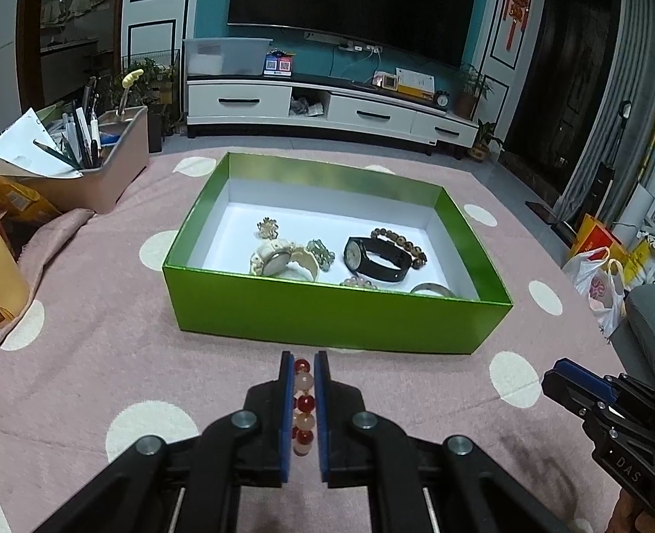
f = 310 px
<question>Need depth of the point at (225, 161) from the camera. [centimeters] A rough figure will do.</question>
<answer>~32 cm</answer>
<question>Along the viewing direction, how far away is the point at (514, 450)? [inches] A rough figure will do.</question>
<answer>~8 in</answer>
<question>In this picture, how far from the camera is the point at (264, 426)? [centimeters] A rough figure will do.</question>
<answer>~8 cm</answer>
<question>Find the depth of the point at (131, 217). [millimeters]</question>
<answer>~328 mm</answer>
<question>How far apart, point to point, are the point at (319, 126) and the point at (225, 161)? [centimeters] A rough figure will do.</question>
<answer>~165 cm</answer>
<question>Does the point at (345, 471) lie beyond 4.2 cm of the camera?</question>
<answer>Yes</answer>
